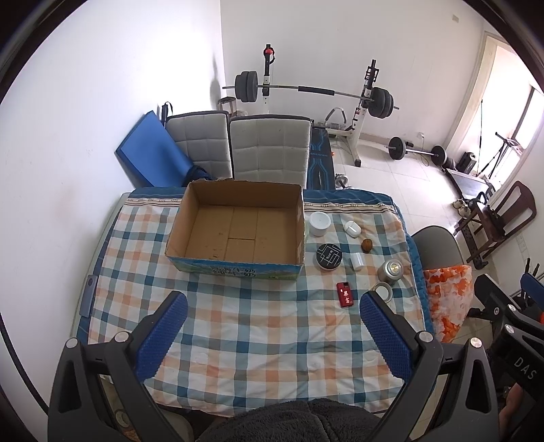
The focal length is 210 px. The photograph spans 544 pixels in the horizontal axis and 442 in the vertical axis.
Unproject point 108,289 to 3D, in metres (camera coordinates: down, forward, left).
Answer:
(0.166, 0.436, 0.464)

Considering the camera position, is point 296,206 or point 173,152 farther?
point 173,152

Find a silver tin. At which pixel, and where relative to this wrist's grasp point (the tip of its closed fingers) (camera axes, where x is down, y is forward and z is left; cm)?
[389,272], offset (7.1, 33.6, -29.5)

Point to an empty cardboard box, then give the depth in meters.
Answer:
[235,227], 0.563 meters

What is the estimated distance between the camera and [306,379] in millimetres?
356

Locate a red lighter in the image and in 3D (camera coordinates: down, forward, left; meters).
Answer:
(345, 294), at (0.151, 0.463, -0.172)

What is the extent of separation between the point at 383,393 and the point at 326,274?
13.51 inches

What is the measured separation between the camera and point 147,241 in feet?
1.73

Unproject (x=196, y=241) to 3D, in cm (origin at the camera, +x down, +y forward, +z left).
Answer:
(2.7, 53.6, 20.7)

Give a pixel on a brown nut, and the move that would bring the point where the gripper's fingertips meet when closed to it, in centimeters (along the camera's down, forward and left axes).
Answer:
[367, 245], offset (0.5, 39.2, -25.3)

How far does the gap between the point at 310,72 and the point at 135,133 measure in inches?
68.67

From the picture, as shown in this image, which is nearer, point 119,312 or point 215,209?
point 119,312

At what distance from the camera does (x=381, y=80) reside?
5.080ft

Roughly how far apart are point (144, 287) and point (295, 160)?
0.77 m

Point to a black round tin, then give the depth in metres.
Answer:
(329,256), 0.516 metres

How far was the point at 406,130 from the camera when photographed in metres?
2.01

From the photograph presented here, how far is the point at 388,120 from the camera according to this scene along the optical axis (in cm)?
195.4

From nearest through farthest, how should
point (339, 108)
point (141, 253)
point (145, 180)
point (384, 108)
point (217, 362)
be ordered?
1. point (217, 362)
2. point (141, 253)
3. point (145, 180)
4. point (384, 108)
5. point (339, 108)

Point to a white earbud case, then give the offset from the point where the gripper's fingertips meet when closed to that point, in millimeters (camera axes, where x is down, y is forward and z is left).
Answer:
(352,228), offset (-42, 431, -223)

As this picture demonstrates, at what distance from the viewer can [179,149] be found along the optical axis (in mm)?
1055

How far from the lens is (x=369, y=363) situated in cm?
36.8

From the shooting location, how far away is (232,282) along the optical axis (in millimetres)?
479

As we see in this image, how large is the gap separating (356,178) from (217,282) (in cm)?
172.4
